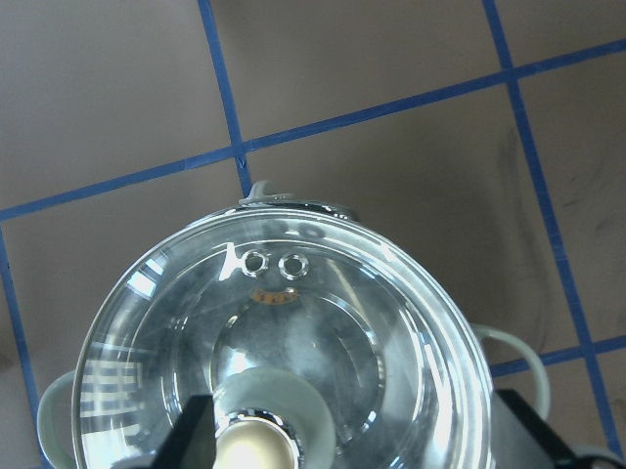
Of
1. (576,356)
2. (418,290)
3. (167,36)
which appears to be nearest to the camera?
(418,290)

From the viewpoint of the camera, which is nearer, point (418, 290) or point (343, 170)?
point (418, 290)

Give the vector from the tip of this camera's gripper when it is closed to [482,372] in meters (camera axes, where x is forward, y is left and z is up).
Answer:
(0.087, -0.079, -0.017)

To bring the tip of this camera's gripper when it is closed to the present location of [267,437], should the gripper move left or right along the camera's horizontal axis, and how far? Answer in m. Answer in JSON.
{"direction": "left", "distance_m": 0.033}

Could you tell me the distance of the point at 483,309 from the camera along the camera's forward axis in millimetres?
377

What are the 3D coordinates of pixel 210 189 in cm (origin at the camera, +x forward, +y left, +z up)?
(40.4, 9.7, 3.8)

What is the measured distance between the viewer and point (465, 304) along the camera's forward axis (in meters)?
0.379

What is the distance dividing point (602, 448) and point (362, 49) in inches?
15.31

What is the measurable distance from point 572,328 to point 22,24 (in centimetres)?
56.8

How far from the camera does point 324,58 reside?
400mm

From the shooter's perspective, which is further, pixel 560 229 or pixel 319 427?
pixel 560 229

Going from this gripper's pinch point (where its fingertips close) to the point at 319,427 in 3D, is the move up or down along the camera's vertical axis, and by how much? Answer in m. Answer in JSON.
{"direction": "down", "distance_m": 0.034}

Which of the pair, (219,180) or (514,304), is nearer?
(514,304)

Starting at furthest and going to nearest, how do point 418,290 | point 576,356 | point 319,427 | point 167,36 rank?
point 167,36 → point 576,356 → point 418,290 → point 319,427

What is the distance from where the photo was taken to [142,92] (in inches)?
16.32

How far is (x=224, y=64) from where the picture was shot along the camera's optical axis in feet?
1.339

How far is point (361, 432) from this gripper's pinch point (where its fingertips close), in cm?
18.0

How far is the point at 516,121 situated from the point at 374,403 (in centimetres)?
25.7

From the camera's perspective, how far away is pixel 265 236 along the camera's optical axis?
27.3 cm

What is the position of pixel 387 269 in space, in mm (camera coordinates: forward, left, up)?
(259, -39, -22)

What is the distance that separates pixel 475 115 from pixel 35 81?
15.99 inches

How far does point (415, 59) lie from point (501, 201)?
0.144 meters

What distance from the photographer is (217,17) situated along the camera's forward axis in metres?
0.411

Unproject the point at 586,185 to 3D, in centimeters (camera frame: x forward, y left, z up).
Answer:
(37.4, -22.2, 3.9)

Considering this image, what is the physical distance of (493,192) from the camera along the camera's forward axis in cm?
38.1

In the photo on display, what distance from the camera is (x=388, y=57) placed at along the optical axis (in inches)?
15.53

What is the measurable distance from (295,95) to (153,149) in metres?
0.139
